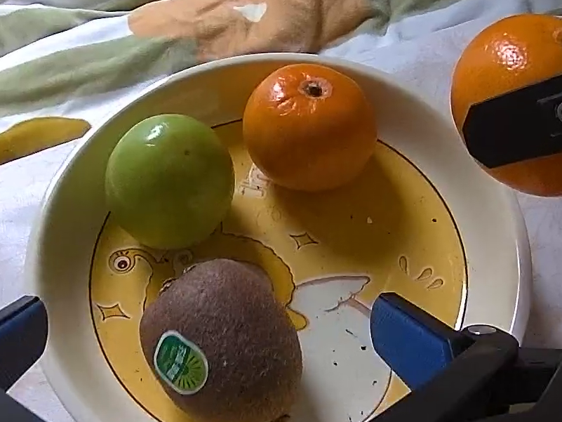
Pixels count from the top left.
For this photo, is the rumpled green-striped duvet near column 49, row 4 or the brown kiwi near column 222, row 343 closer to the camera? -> brown kiwi
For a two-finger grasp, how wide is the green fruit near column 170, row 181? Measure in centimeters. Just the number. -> 5.3
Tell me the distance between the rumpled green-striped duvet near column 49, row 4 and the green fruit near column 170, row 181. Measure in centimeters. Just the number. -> 58.2
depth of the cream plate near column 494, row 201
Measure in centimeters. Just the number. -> 19.4
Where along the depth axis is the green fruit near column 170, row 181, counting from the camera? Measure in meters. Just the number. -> 0.199
